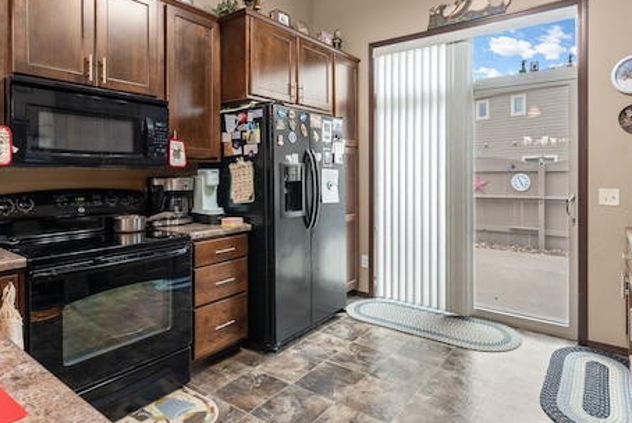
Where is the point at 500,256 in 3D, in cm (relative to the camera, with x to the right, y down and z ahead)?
(175, 42, 364)

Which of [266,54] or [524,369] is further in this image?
[266,54]

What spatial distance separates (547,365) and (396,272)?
4.88ft

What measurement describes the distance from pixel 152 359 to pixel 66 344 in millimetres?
446

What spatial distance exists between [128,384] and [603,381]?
2.64 m

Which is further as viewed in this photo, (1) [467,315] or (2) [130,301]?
(1) [467,315]

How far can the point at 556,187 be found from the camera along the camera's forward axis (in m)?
2.93

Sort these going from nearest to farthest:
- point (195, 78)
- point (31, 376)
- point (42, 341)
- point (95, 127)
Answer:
point (31, 376), point (42, 341), point (95, 127), point (195, 78)

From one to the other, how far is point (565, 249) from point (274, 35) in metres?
2.75

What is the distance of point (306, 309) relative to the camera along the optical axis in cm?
305

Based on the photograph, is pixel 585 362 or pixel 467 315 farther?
pixel 467 315

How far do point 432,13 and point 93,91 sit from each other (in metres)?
2.65

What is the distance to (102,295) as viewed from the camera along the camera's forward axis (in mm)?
2074

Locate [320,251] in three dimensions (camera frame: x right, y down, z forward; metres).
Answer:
(0.05, 0.31, 3.17)

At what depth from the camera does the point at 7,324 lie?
1747mm

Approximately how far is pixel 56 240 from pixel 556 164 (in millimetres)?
3340

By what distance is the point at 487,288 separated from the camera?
3.52 metres

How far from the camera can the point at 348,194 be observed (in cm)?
379

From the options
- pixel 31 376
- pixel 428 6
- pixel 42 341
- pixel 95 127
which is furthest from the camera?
pixel 428 6

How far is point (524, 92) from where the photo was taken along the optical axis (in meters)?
2.95

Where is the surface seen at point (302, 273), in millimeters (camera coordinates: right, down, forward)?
(-84, 453, 3001)

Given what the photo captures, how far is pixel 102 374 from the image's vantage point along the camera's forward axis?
6.85 ft

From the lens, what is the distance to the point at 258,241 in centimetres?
279
